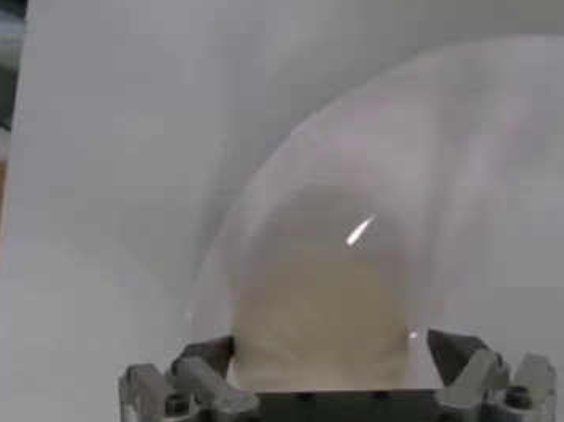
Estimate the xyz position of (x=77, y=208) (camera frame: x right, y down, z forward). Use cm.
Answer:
(-10.8, -0.1, 28.5)

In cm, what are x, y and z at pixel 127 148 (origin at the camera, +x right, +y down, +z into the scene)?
(-8.0, -3.3, 28.2)

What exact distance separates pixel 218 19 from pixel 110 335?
174 millimetres

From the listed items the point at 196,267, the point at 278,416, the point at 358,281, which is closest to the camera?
the point at 278,416

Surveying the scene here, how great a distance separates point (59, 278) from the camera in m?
0.285

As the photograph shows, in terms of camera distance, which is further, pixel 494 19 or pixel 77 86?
pixel 77 86

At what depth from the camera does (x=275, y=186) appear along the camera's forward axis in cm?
24.2

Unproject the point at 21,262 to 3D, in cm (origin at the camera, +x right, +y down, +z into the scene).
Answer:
(-13.9, 2.8, 28.9)

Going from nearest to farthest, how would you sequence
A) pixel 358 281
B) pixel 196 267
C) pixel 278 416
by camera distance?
pixel 278 416, pixel 358 281, pixel 196 267

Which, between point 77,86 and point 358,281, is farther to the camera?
point 77,86

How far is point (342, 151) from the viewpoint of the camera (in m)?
0.241

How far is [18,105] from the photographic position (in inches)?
11.56

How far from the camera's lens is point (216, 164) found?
10.76 inches

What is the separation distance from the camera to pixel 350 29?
0.870 ft

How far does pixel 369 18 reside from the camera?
0.264 metres

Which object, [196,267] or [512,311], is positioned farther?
[196,267]

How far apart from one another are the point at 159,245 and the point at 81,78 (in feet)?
0.323

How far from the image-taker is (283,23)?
0.889 feet

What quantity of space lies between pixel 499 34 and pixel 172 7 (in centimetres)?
16.7

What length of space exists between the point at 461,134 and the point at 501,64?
0.035 meters

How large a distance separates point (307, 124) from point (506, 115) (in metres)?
0.092

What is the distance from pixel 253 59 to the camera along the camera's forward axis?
27.3cm

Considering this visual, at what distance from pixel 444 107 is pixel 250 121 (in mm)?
96
